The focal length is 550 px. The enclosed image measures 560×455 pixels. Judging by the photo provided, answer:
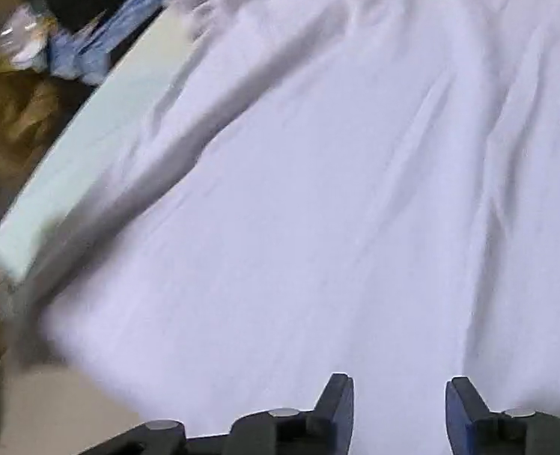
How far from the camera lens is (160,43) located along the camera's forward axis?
23.82 inches

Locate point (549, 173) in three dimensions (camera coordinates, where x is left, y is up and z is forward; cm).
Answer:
(-12.6, 2.7, 24.1)

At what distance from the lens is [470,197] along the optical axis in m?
0.258

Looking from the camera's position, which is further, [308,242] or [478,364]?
[308,242]

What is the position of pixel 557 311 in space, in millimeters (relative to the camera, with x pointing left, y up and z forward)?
(-111, -34, 204)

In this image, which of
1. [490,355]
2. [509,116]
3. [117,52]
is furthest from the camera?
[117,52]

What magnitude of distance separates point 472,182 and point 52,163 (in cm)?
48.9

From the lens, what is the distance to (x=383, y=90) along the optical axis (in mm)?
335

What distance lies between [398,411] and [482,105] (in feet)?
0.551

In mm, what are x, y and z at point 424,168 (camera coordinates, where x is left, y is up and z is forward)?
(-75, 31, 284)

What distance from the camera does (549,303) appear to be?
0.209 meters

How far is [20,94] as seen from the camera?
1413 mm

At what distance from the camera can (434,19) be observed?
0.348 m

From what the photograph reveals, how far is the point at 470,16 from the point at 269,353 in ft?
0.796

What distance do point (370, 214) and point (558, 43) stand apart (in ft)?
0.491

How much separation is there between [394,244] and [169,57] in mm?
389

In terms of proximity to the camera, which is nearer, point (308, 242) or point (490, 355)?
point (490, 355)

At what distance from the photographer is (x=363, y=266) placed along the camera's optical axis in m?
0.273

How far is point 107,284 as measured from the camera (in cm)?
39.6

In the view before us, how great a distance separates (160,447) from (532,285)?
182 millimetres

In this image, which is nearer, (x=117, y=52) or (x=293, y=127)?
(x=293, y=127)

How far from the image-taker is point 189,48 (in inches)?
21.54

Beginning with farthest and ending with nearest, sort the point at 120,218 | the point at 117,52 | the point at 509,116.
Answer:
1. the point at 117,52
2. the point at 120,218
3. the point at 509,116
